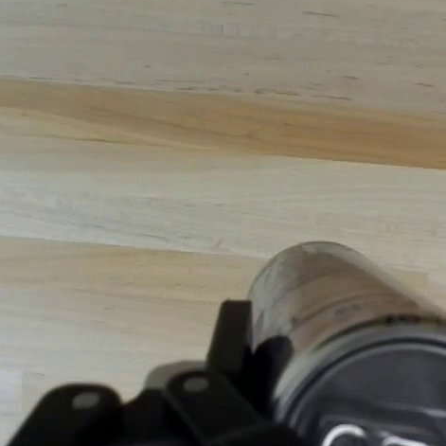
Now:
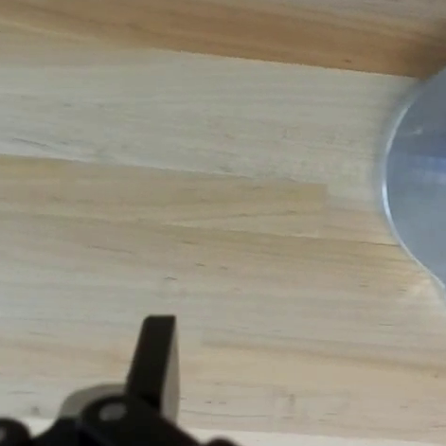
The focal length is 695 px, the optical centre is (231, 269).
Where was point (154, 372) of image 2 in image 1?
on the gripper
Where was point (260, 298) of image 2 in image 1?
hidden
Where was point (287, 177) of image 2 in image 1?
[389, 266]
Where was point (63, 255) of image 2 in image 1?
[184, 331]
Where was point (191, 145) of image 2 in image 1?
[300, 238]
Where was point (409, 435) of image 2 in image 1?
out of view
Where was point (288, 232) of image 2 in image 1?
hidden
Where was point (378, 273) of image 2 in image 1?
out of view
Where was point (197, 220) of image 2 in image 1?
hidden
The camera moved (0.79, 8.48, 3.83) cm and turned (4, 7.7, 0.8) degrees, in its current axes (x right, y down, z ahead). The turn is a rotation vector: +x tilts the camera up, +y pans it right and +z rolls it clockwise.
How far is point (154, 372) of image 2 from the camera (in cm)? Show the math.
In image 1: it moves with the camera, so can't triangulate
Depth by eye ≈ 13.1 cm
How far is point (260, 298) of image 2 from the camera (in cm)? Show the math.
In image 1: hidden, so can't triangulate
Depth by eye ≈ 44.1 cm
